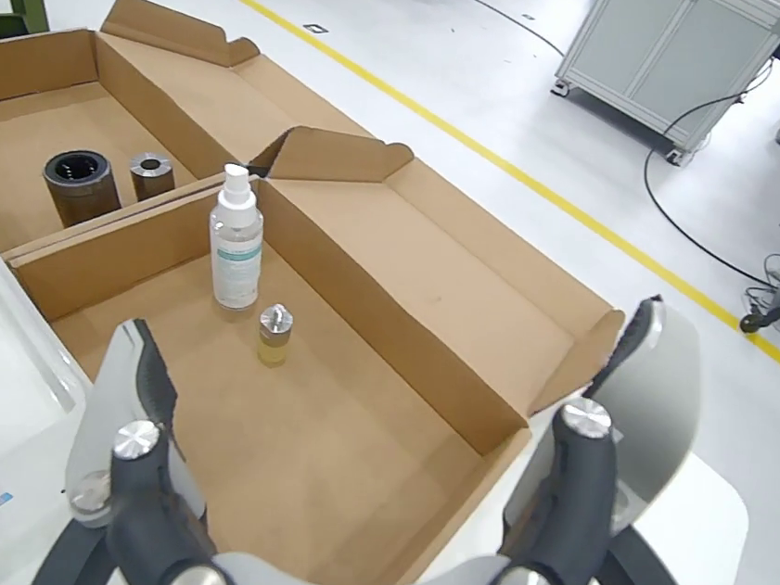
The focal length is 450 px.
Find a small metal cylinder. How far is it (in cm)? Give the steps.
Location: (82, 181)
Edges: (51, 195), (112, 173)
Size in pixels = √((112 - 51)² + (195 - 173)²) = 65 px
True size ≈ 5.1 cm
Distance from the camera = focal length × true size / size in pixels = 450 × 5.1 / 65 = 35.3 cm
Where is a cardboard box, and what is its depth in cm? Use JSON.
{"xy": [345, 463], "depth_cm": 33.8}
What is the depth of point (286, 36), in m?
2.239
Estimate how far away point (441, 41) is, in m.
2.832
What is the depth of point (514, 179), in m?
1.914
